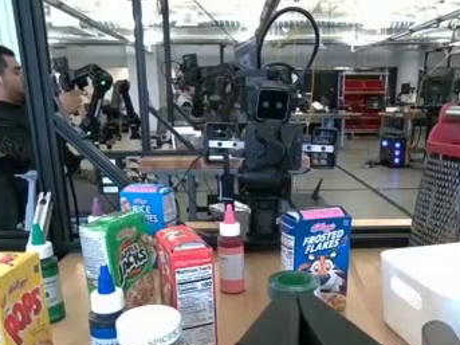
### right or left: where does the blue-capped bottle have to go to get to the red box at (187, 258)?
Right.

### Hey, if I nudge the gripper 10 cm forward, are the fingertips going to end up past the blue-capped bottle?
No.

